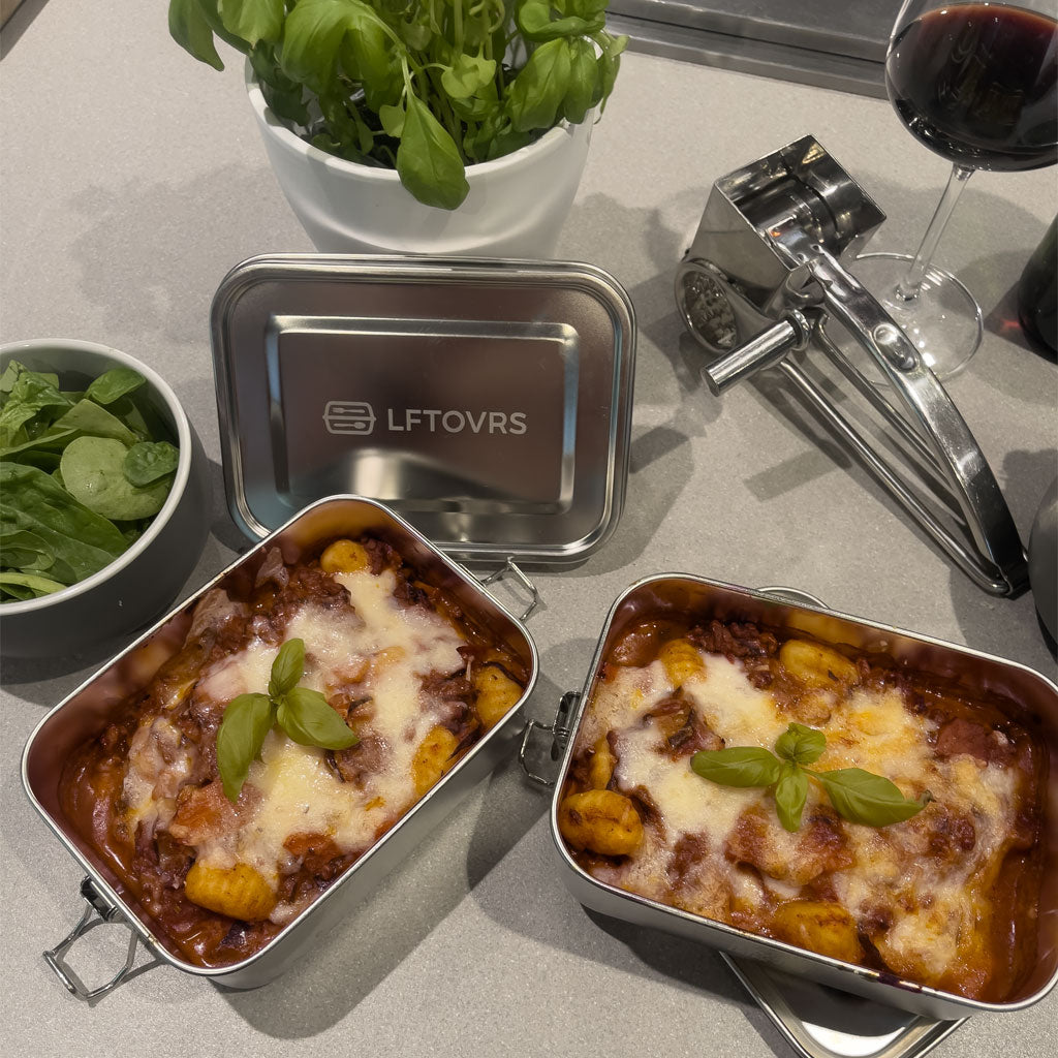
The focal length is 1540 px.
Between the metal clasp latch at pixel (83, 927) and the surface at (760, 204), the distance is 16.4 inches.
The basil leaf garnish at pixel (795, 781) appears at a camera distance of 21.5 inches.
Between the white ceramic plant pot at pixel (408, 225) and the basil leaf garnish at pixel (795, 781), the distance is 10.5 inches.
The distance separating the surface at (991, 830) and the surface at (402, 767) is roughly 8.6 inches.
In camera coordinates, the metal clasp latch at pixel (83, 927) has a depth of 22.6 inches.
